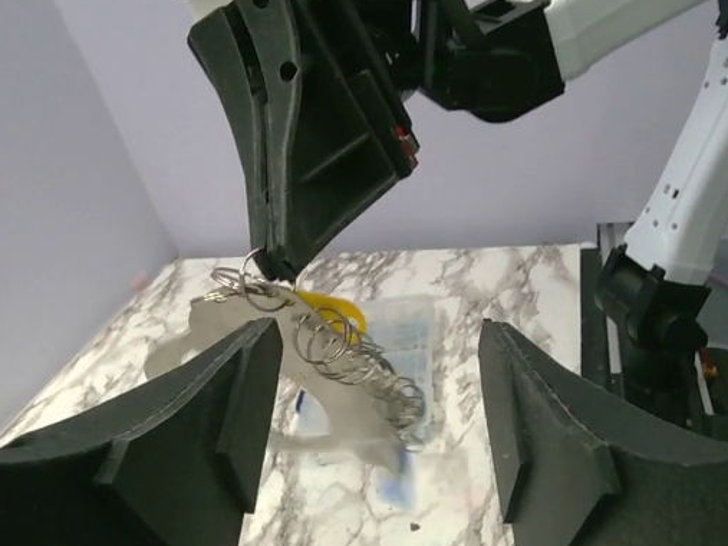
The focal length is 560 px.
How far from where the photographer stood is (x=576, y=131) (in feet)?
2.411

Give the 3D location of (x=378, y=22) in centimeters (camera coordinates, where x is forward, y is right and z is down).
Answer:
(30.2, 0.8, -13.6)

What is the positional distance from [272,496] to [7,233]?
516 mm

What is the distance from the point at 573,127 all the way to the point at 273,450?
552mm

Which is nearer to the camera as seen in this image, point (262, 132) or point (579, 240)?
point (262, 132)

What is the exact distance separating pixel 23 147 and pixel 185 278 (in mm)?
307

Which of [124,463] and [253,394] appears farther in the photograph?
[253,394]

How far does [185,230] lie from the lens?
1044mm

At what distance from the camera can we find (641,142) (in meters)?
0.720

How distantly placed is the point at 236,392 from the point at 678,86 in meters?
0.735

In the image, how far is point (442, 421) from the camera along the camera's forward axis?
58.4cm

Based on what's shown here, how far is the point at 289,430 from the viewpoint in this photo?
623 millimetres

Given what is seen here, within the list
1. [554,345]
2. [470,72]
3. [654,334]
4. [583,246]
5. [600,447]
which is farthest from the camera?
[583,246]

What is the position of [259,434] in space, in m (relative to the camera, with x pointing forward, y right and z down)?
(0.143, -0.026, 0.040)

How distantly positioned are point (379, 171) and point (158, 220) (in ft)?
2.862

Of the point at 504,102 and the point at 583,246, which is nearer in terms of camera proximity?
the point at 504,102

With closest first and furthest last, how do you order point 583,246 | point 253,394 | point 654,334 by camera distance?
point 253,394 → point 654,334 → point 583,246

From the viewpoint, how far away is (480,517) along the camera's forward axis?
48.4cm

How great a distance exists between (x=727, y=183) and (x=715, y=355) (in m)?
0.235

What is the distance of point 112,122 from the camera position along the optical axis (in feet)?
3.082

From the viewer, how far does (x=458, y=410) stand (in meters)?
0.590

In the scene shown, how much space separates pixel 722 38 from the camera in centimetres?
40.2

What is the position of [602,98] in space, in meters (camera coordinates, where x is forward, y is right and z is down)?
(0.702, 0.308, -0.226)
